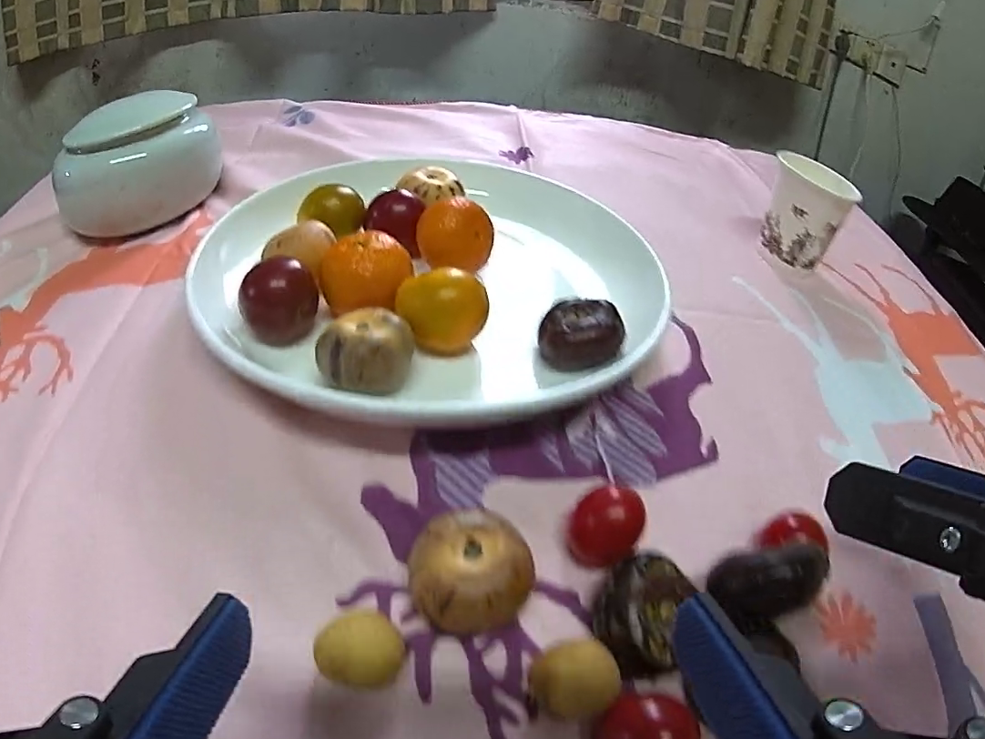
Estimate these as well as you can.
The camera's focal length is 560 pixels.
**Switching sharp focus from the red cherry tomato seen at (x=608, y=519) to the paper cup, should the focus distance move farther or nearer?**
Farther.

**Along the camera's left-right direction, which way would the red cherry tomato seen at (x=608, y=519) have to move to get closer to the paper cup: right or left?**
Right.

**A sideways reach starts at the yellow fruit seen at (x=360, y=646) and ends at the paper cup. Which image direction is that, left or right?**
Right.

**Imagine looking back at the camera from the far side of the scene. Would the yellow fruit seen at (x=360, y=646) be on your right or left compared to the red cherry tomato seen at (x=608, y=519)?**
Right.

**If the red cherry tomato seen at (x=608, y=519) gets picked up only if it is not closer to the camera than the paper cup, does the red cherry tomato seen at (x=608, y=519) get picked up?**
No.

